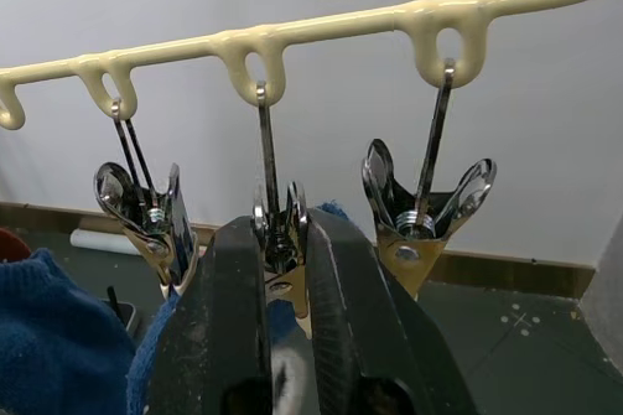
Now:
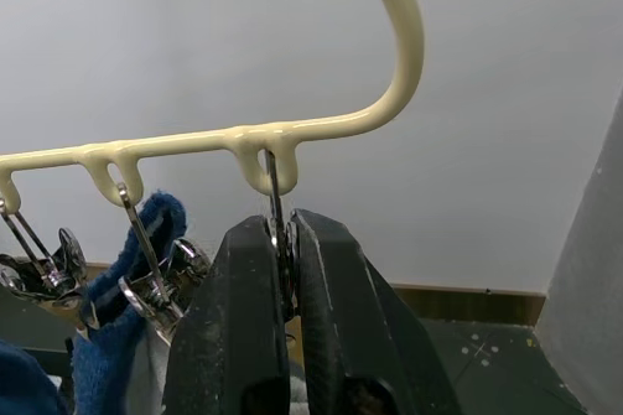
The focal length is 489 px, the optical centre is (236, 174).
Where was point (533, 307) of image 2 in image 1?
[580, 280]
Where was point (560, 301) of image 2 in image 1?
[611, 276]
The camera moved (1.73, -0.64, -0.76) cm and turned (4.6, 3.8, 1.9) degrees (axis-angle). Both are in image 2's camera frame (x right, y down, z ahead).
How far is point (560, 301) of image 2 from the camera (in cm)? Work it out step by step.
In image 1: (611, 276)
Lens distortion: small
With the camera's turn undone = (611, 276) rotated by (-4.6, -3.8, -1.9) degrees = (572, 300)
Disparity in x = 572 − 560 = 12 px
Pixels from centre = 572 − 236 = 336 px
Depth = (focal length × move right − pixels from centre × move ahead) ÷ disparity = (489 × 1.73 − 336 × (-0.76)) ÷ 12 = (845.97 − (-255.36)) ÷ 12 = 1101.33 ÷ 12 = 91.8 cm
